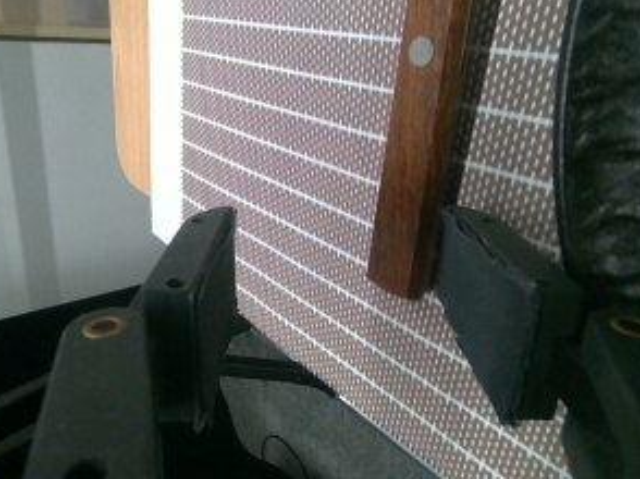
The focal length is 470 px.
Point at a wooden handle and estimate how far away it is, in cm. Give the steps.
Pixel: (419, 120)
Edge pixels: (391, 120), (455, 129)
Span in pixels = √((455 − 391)² + (129 − 120)²) = 65 px
Physical span ≈ 1.5 cm
Distance = focal length × physical span / span in pixels = 470 × 1.5 / 65 = 10.8 cm
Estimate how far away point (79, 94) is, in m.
1.127
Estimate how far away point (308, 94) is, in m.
0.147
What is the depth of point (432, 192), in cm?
11.3
